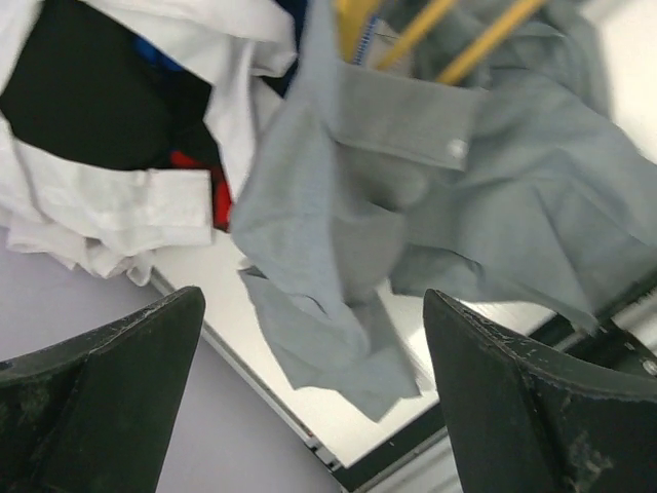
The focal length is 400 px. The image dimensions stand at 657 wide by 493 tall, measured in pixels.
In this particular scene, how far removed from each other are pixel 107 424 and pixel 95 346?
1.8cm

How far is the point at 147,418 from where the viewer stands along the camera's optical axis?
110 mm

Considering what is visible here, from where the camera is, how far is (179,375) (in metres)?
0.132

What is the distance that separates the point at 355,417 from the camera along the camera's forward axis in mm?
478

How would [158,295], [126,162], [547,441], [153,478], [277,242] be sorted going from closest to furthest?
1. [547,441]
2. [153,478]
3. [277,242]
4. [126,162]
5. [158,295]

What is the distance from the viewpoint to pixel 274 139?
213 mm

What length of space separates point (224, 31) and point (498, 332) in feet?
1.141

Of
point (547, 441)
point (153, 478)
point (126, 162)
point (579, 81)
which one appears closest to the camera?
point (547, 441)

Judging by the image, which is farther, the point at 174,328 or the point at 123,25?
the point at 123,25

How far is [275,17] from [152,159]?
181 millimetres

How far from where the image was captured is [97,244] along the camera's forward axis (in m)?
0.479

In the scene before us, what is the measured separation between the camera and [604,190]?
30.3 centimetres

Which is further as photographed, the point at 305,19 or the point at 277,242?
the point at 305,19

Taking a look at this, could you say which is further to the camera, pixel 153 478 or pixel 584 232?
pixel 584 232

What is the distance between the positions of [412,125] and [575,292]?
23.5 cm

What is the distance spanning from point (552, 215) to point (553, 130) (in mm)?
70

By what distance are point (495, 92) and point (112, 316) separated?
47.2cm

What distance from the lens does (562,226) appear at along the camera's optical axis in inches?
13.57

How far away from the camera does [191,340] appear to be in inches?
5.71

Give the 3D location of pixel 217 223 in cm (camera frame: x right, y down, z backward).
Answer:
(-12.6, -3.0, -45.9)

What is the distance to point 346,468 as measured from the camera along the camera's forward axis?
0.500 m

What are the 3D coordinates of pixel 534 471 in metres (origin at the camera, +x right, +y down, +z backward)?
(0.040, 0.042, -0.076)

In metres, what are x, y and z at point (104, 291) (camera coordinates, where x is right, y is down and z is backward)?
(-0.276, 0.052, -0.494)
